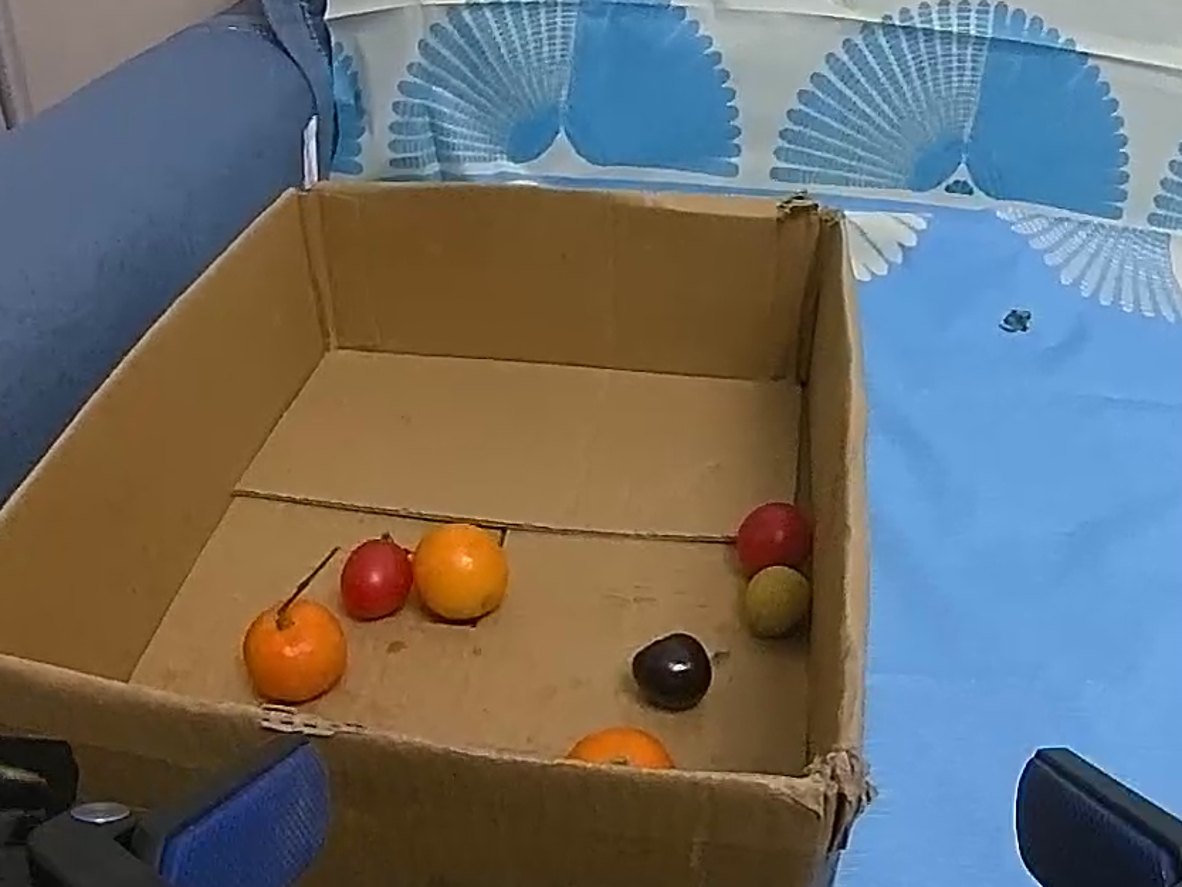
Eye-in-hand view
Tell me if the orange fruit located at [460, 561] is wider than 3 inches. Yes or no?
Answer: No.
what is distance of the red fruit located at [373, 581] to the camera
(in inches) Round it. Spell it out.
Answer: Sixteen inches.
